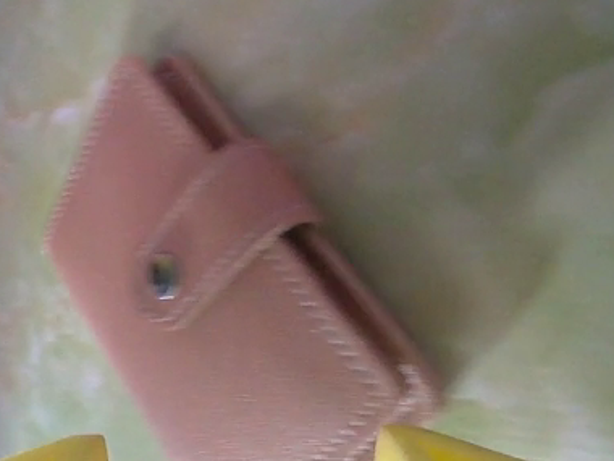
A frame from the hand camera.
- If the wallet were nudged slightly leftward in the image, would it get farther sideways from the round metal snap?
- no
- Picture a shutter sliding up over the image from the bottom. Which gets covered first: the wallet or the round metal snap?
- the wallet
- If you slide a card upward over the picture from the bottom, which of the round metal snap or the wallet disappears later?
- the round metal snap
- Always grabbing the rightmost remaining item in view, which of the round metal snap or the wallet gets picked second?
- the round metal snap
